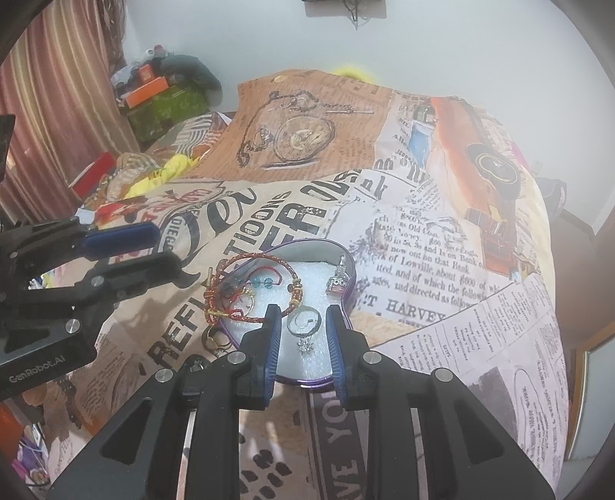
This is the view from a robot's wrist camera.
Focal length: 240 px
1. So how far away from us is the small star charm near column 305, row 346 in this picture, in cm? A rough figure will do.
Approx. 14cm
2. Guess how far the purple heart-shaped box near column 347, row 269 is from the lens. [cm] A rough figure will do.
Approx. 16cm
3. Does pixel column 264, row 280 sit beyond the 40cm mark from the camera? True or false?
False
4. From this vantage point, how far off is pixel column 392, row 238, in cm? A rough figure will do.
Approx. 20cm
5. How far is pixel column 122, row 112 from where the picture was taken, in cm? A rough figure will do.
Approx. 108cm
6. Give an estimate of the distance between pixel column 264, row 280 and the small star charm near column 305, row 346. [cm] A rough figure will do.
Approx. 6cm
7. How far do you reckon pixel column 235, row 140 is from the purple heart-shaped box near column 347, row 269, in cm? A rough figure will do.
Approx. 48cm
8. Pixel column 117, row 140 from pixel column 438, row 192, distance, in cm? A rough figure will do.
Approx. 193cm
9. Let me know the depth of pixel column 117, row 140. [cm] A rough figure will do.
Approx. 120cm
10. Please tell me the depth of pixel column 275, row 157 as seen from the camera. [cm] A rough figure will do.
Approx. 44cm
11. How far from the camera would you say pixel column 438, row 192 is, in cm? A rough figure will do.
Approx. 30cm
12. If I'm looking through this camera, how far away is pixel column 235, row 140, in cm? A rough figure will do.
Approx. 50cm
